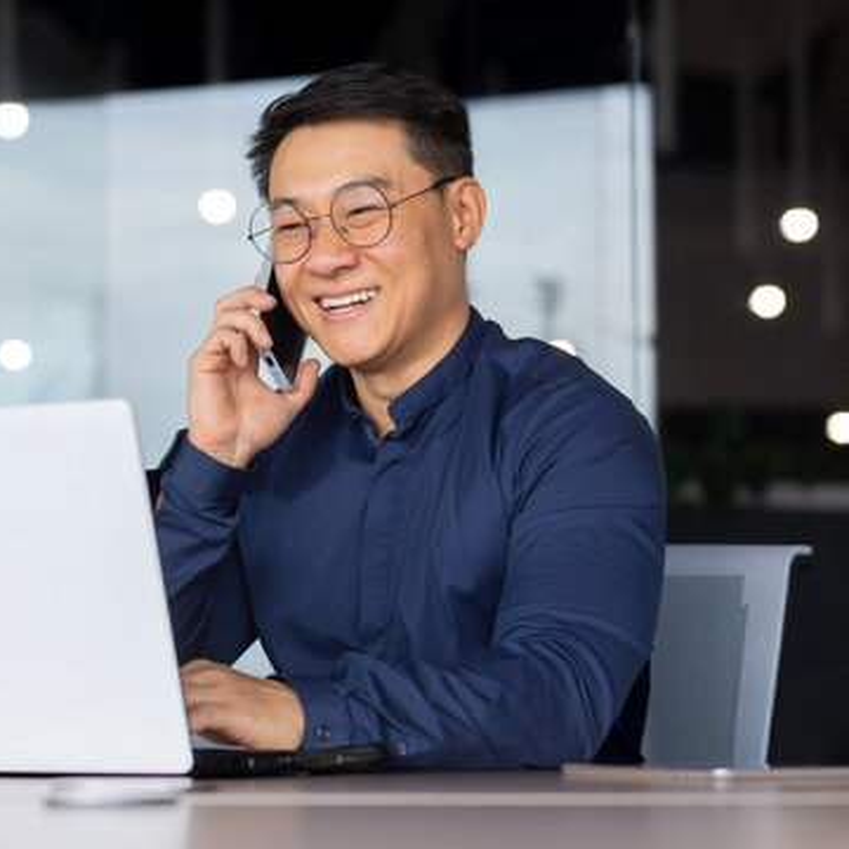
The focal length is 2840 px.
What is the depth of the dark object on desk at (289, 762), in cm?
195.8
